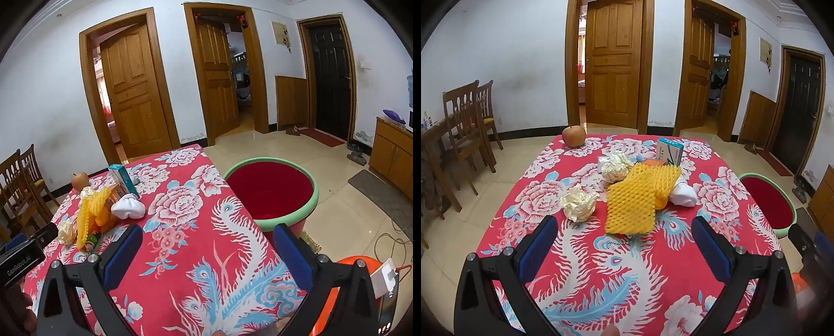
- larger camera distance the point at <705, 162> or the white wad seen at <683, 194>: The point at <705, 162>.
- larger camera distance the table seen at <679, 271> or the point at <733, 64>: The point at <733, 64>.
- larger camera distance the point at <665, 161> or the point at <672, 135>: The point at <672, 135>.
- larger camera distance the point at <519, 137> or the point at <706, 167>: The point at <519, 137>.
